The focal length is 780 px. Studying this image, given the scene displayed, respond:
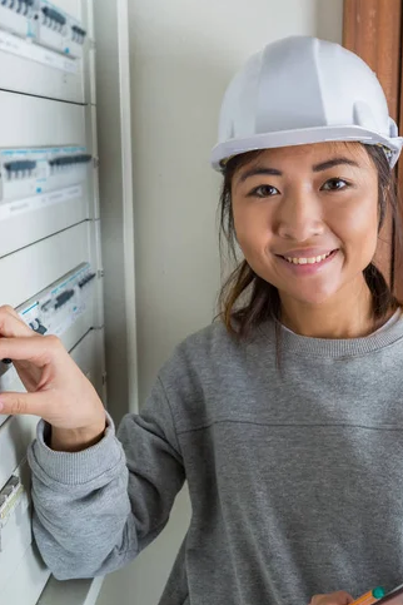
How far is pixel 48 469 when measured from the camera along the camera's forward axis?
91 cm

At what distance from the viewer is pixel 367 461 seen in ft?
3.18

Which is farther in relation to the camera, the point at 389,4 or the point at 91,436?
the point at 389,4

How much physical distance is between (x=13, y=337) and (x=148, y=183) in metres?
0.56

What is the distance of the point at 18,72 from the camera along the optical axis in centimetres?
90

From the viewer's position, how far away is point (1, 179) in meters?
0.83

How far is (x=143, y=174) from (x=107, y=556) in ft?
2.02

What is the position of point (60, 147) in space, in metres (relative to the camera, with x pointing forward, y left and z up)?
(1.05, 0.19, 0.21)

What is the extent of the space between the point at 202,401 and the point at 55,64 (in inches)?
19.6

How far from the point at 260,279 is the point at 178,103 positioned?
34 cm

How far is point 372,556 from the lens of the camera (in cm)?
96

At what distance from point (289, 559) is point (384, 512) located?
0.14 m

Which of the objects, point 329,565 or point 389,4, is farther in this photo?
point 389,4

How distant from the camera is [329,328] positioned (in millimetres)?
1048

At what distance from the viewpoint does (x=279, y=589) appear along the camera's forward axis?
99cm

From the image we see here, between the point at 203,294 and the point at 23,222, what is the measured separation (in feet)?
1.54

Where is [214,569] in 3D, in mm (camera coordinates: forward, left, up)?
(1085, -18, -374)

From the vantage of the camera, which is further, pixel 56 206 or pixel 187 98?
pixel 187 98

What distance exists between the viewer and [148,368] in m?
1.37

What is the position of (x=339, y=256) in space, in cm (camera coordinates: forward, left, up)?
(95, -17, 6)

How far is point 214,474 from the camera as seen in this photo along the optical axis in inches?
43.9
